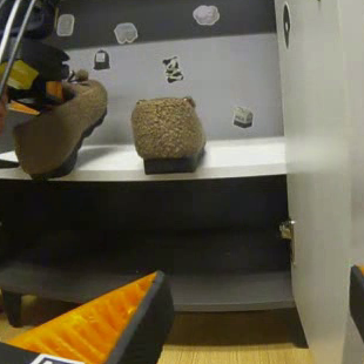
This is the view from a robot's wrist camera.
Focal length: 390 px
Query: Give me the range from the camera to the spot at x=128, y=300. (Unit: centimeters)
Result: The camera is 14.2 centimetres from the spot at x=128, y=300.
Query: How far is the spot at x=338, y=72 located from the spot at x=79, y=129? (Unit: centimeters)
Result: ~36.7 centimetres
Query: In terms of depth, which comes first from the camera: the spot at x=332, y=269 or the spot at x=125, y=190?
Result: The spot at x=332, y=269, it seems.
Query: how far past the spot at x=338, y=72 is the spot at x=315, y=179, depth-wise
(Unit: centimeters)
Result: 9.3 centimetres farther.
